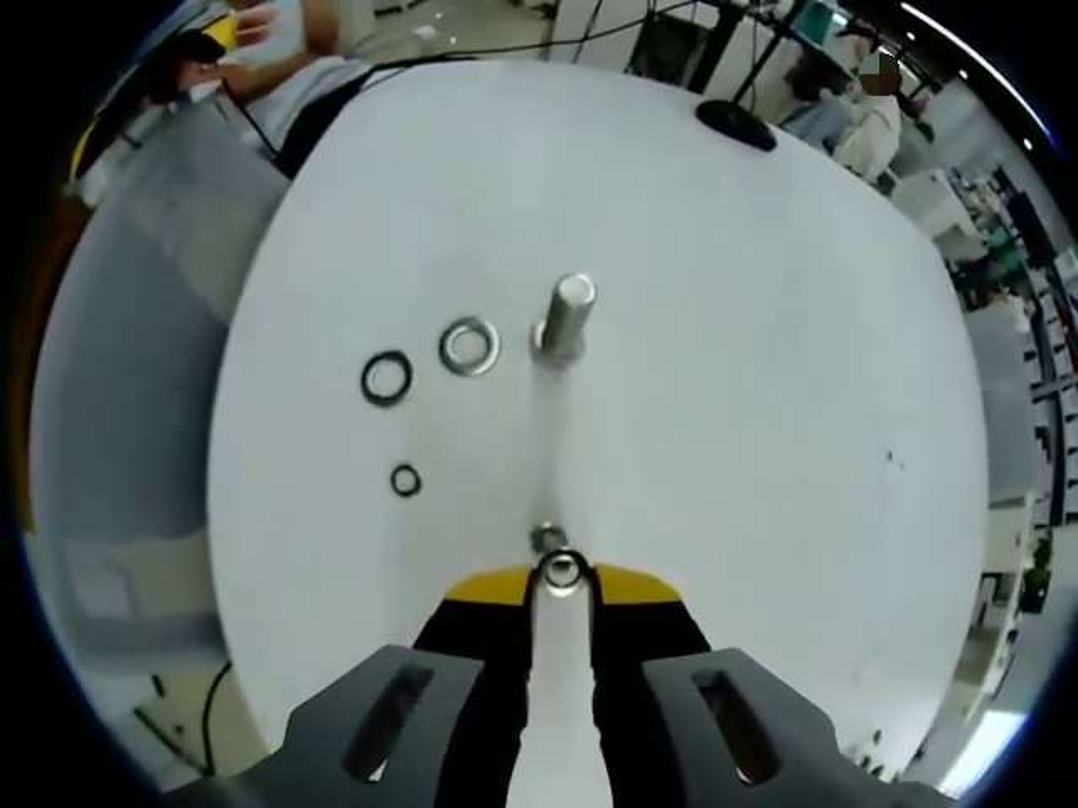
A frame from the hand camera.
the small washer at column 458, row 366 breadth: 3 centimeters
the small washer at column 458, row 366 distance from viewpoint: 20 centimeters
